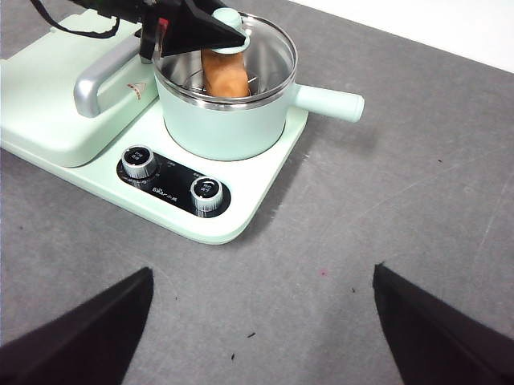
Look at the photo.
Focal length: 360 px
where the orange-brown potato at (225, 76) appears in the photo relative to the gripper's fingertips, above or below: Above
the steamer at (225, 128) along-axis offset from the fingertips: 27 cm
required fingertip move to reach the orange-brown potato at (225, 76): Left 4 cm, up 5 cm and forward 31 cm
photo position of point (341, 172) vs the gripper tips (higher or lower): Higher
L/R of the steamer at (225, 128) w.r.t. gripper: Left
